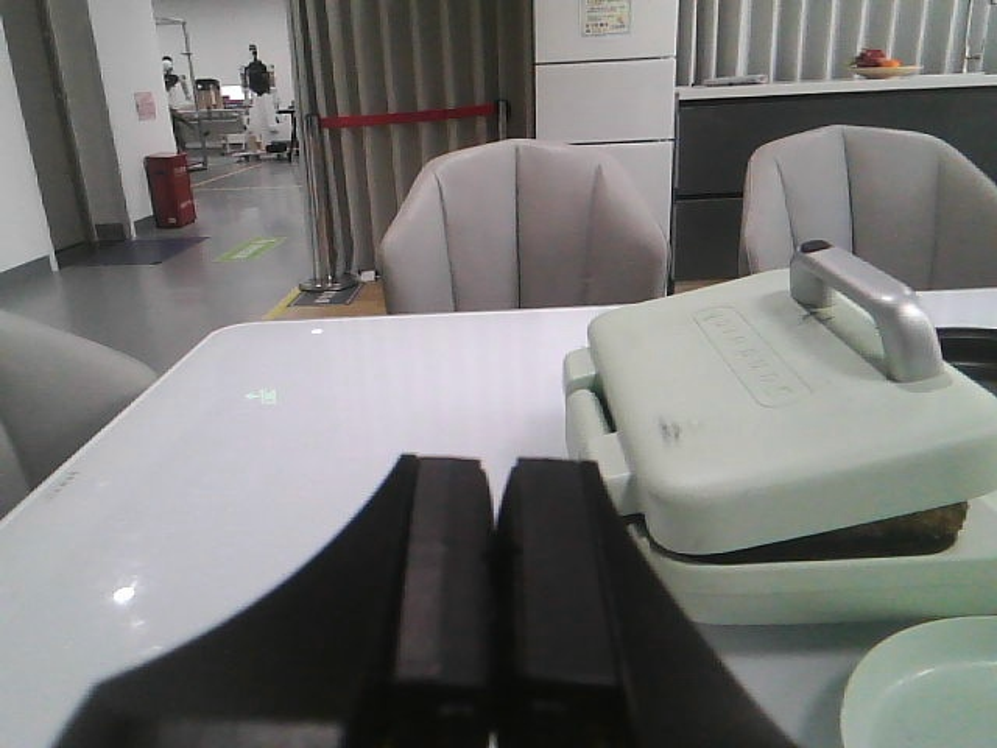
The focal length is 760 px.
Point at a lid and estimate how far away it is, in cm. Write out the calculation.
Position in the image: (773, 419)
Opposite edges: (625, 456), (939, 358)
Span in pixels = sqrt((939 - 625)^2 + (456 - 358)^2) = 329 px
Actual span ≈ 15.3 cm
Depth = focal length * actual span / span in pixels = 760 * 15.3 / 329 = 35.3 cm
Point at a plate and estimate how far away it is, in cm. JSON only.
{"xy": [923, 692], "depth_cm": 33.3}
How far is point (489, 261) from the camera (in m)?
1.373
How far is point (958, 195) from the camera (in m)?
1.301
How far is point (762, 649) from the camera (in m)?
0.374
